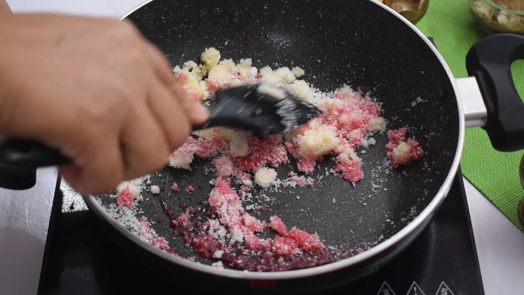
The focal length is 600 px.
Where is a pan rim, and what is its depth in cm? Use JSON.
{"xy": [330, 266], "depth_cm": 34.0}
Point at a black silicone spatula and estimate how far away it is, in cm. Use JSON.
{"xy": [222, 113], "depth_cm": 42.0}
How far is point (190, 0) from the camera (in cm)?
49.8
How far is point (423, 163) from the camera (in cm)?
43.6
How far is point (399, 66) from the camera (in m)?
0.47
